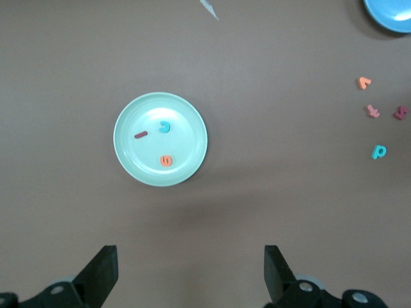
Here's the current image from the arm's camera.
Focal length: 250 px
### State whether the green plate seen at 186,108 appears left or right of the gripper.
(A) right (B) left
B

### Camera frame question: should the TCP go up or down to point at the green plate seen at 186,108?
(A) up (B) down
A

### How much more must the gripper move forward for its fingers to be level with the green plate seen at 186,108?
(A) 22 cm (B) 64 cm (C) 108 cm (D) 37 cm
D

